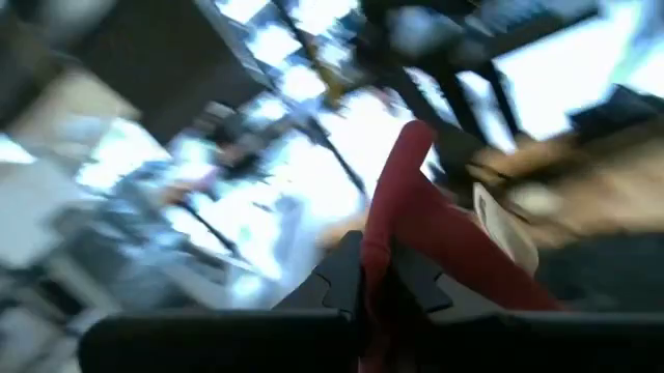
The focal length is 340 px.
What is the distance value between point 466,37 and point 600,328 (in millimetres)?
935

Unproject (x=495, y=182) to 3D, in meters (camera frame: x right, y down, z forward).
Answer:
(0.322, -0.014, 0.672)

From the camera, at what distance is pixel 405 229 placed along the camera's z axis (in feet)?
0.310

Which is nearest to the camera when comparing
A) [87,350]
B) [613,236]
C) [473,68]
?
[87,350]

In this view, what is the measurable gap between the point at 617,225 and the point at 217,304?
50.61 inches

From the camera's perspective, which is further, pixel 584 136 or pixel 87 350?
pixel 584 136

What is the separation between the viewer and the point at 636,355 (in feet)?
0.112

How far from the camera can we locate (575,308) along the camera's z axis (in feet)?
1.110

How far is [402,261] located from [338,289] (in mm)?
20

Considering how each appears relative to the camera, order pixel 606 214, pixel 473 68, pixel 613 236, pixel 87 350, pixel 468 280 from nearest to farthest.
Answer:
pixel 87 350
pixel 468 280
pixel 613 236
pixel 606 214
pixel 473 68

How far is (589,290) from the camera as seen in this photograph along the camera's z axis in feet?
1.043

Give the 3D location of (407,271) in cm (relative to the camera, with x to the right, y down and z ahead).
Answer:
(1.6, 1.8, 7.3)

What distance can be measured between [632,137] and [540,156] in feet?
0.457

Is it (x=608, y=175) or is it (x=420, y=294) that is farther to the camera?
(x=608, y=175)

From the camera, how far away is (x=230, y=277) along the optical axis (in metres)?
1.507

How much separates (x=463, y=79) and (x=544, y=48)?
18.5cm

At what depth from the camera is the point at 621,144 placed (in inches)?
22.43

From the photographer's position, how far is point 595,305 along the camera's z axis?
1.003 ft

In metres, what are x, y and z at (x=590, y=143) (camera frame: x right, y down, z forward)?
(0.468, -0.084, 0.607)

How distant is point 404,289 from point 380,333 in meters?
0.019

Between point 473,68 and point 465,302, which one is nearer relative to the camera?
point 465,302

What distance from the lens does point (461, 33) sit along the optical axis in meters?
0.824

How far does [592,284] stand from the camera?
12.51 inches
